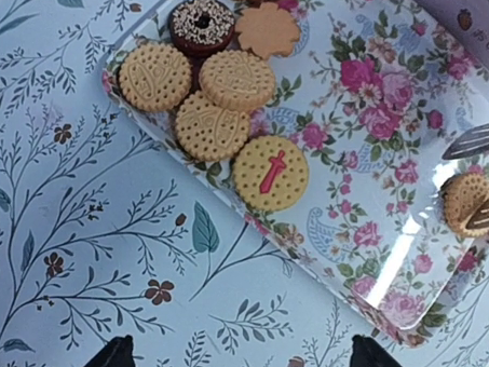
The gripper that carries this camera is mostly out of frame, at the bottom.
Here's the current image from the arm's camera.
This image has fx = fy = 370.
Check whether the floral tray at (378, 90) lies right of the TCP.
Yes.
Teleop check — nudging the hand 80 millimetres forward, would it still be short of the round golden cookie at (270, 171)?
Yes.
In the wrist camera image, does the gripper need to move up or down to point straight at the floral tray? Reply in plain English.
Going by the hand-eye camera, the hand must shift toward the floral tray up.
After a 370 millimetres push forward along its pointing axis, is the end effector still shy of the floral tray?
No.
